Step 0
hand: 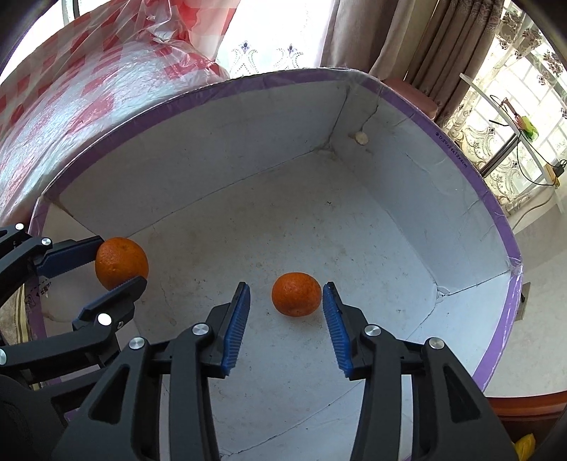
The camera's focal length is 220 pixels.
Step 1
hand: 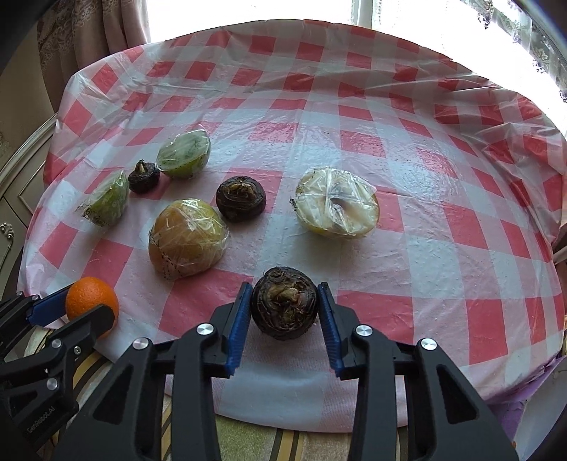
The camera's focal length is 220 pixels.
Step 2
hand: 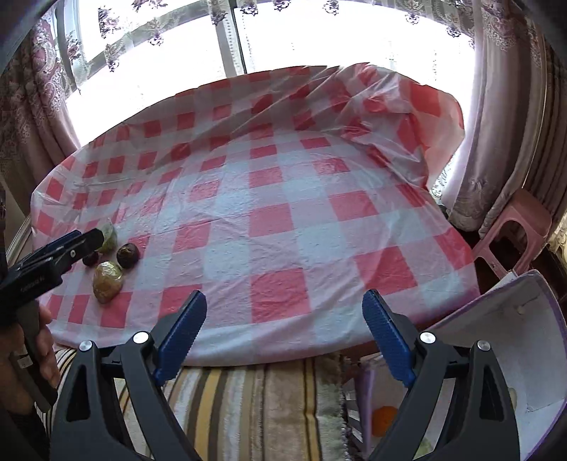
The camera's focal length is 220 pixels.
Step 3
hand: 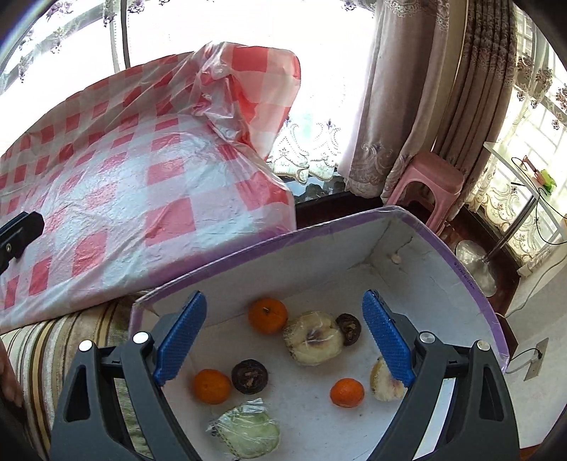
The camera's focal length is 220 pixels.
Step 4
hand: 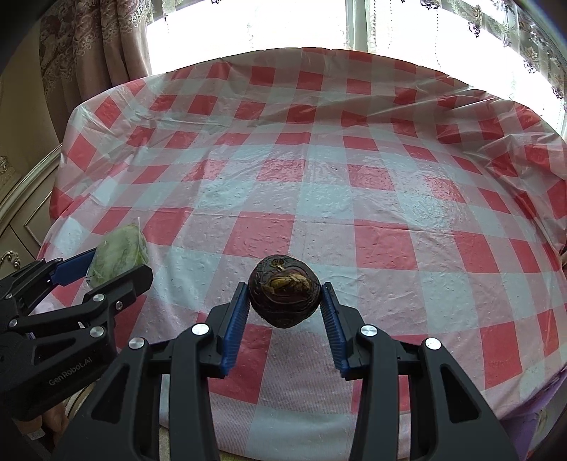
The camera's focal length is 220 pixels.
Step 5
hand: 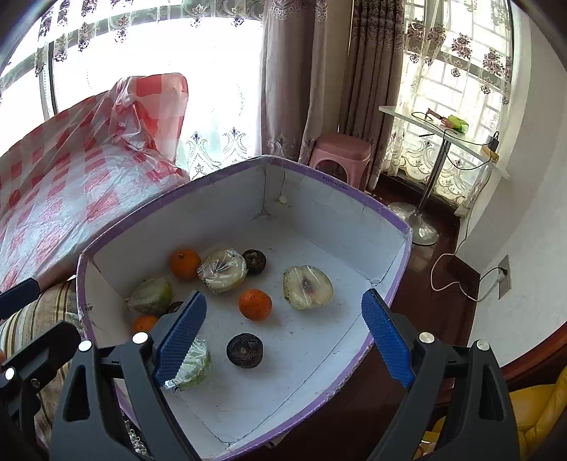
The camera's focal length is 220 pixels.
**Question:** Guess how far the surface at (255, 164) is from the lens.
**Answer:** About 0.314 meters.

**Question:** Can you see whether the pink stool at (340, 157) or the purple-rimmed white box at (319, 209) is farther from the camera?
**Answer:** It's the pink stool.

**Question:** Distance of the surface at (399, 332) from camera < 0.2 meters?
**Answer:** yes

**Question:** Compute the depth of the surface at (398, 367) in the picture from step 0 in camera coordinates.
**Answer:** About 0.053 meters from the camera.

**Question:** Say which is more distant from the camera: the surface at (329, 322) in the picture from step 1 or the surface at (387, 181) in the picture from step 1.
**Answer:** the surface at (387, 181) in the picture from step 1

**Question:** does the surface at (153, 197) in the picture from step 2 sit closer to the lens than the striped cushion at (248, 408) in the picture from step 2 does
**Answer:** no

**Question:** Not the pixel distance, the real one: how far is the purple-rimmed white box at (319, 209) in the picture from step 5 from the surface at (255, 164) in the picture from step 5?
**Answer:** My estimate is 0.117 meters.

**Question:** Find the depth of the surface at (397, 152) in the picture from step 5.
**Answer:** That's 1.379 meters.

